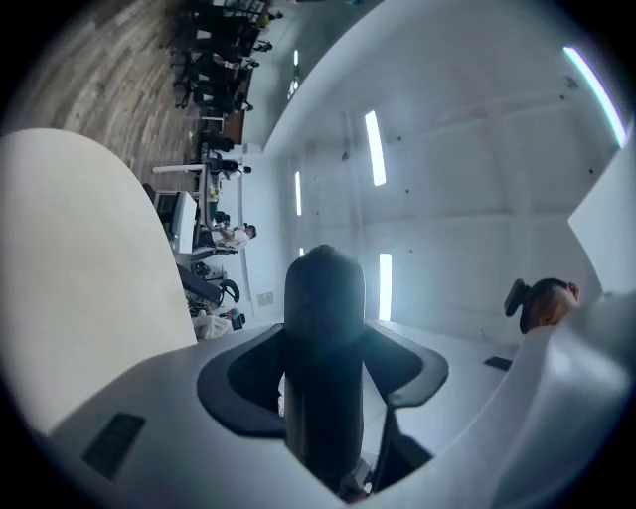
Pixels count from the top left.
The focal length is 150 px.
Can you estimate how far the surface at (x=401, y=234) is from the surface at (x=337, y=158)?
around 2.42 meters
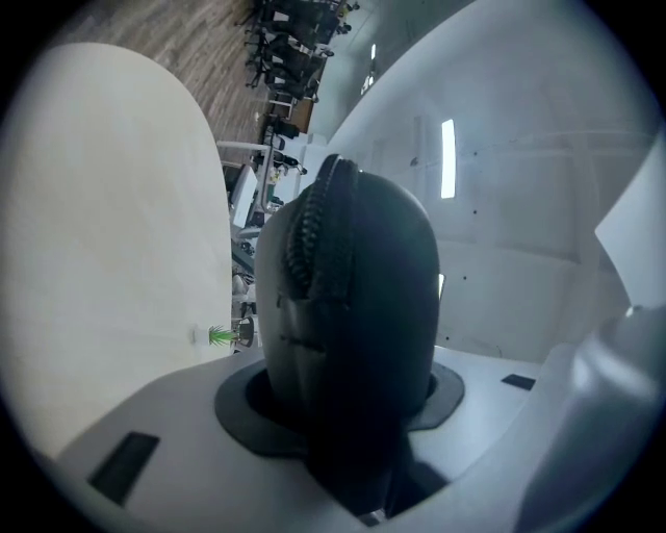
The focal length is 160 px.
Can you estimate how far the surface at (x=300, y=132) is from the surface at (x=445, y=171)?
around 4.59 meters
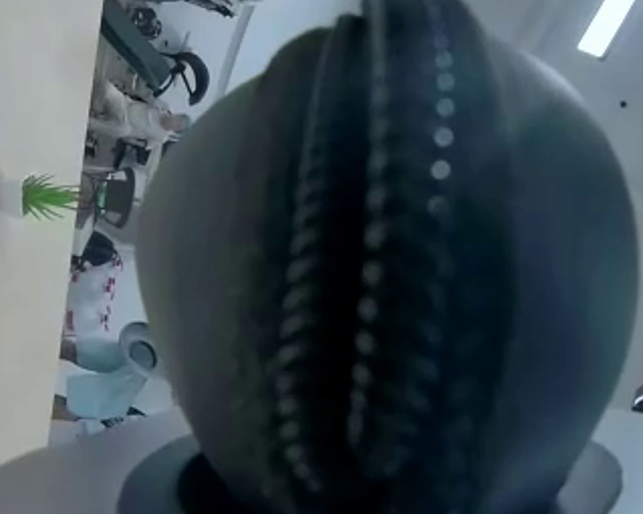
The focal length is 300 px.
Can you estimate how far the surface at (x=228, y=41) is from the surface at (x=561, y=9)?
around 4.08 meters
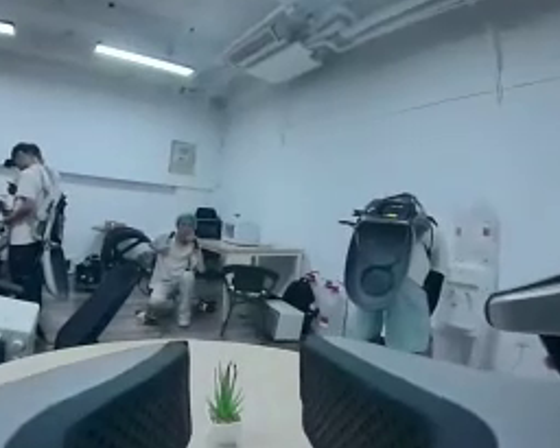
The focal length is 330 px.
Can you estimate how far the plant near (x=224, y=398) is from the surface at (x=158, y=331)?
around 2.55 meters
